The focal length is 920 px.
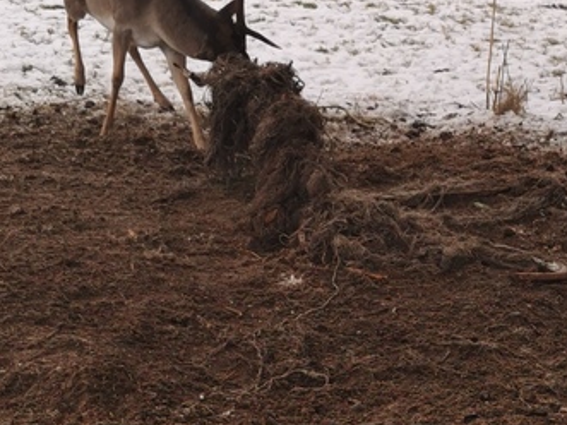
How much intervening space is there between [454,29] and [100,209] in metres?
4.35

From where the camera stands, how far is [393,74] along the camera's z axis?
685 centimetres

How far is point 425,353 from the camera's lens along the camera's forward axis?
11.4 ft

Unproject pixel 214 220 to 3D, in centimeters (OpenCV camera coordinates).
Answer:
(-33, 3, 456)

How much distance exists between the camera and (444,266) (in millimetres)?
3963

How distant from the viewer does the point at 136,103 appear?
6.34m

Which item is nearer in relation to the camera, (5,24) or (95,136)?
(95,136)

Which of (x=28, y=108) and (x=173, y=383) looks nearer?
(x=173, y=383)

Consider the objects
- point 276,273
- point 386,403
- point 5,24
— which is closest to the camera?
point 386,403

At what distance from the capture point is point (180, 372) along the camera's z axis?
134 inches

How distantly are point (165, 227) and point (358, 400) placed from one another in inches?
62.5

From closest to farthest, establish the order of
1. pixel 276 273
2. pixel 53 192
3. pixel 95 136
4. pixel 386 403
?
pixel 386 403 → pixel 276 273 → pixel 53 192 → pixel 95 136

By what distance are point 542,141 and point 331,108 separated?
143 cm

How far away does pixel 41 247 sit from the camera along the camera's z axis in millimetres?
4216

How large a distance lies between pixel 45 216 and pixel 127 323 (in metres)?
1.11

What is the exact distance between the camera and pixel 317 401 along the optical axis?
3.25 meters

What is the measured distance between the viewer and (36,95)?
6.40 meters

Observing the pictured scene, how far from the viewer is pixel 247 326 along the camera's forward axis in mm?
3668

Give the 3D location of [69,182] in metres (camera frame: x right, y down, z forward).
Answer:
(-1.12, -0.17, 5.03)

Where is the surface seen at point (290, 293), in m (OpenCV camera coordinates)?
(0.03, 0.33, 3.88)

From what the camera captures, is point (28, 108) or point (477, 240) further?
point (28, 108)

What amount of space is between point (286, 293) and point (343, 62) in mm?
3588

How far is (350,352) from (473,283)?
688 mm
